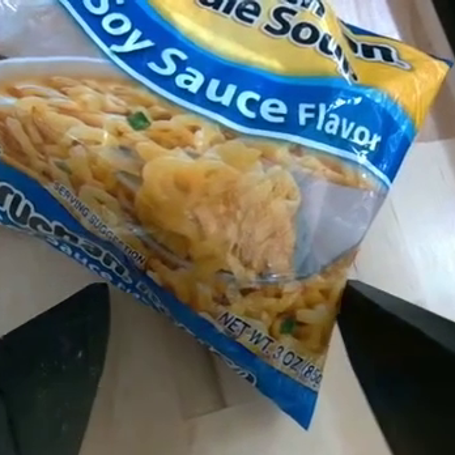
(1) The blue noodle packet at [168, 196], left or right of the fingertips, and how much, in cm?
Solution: 1.5 centimeters left.
